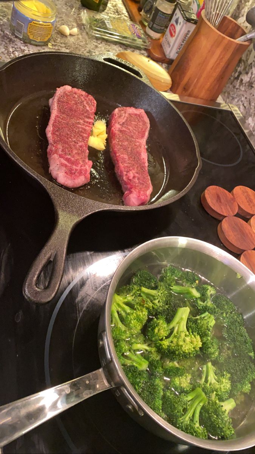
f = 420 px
Q1. how long the utensil holder is? Use a full sentence.
A1. A ruler laid along the utensil holder would read about 173 mm.

Q2. What is the Euclidean distance between the wooden trivet located at (218, 202) and the raw steak located at (70, 136)? Use a full sentence.
A2. The wooden trivet located at (218, 202) and the raw steak located at (70, 136) sit about 260 mm from each other.

Q3. Can you estimate how wide the broccoli floret located at (180, 338) actually is? Use a full sentence.
A3. Measured across, the broccoli floret located at (180, 338) comes to 61 mm.

Q4. Confirm or deny: the utensil holder is wider than 50 mm.
A4. Yes.

